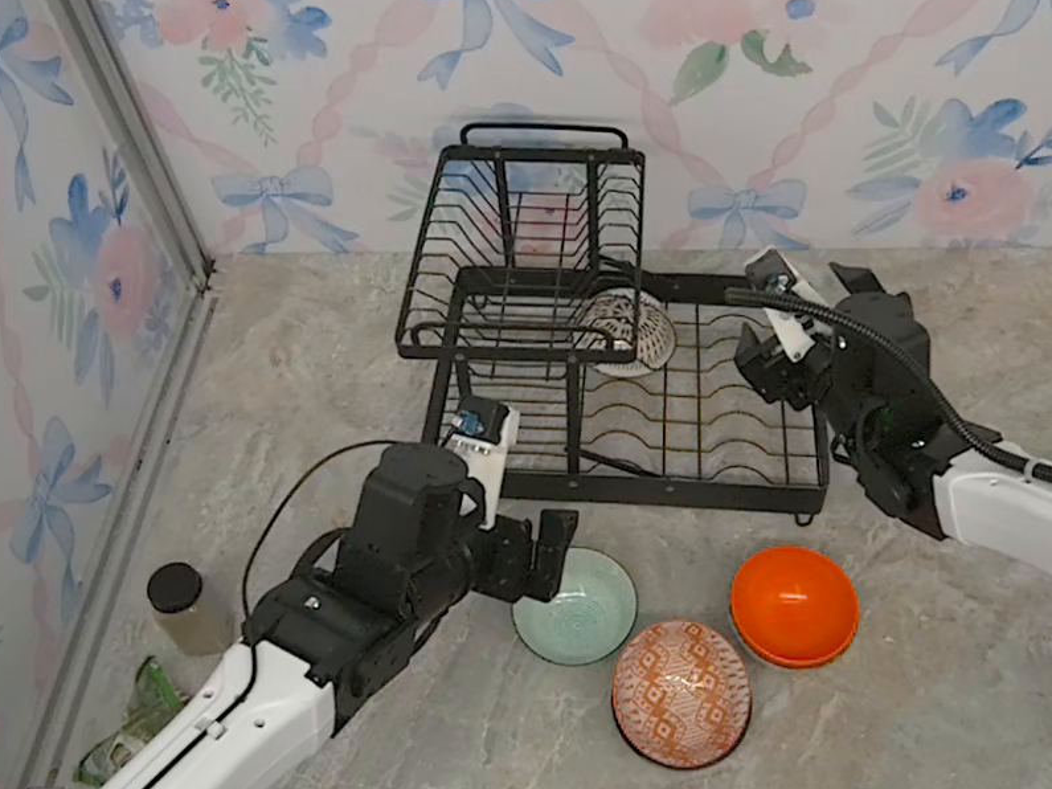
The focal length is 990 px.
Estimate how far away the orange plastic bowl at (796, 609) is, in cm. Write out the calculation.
Opposite edges: (729, 609), (864, 609)
Physical size ≈ 12.5 cm
Size in pixels = 864 - 729 = 135 px
Distance from the camera = focal length × physical size / size in pixels = 990 × 12.5 / 135 = 91.7 cm
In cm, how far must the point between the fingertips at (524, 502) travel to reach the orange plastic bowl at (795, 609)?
27.2
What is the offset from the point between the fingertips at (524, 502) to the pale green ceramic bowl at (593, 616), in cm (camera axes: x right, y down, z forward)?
5.5, 12.0, 10.1
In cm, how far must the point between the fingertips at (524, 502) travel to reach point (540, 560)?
9.6
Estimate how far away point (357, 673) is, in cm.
57.0
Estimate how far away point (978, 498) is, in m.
0.634
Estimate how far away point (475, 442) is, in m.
0.704
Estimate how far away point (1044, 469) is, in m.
0.611
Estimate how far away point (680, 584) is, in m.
0.965
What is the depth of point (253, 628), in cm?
55.7
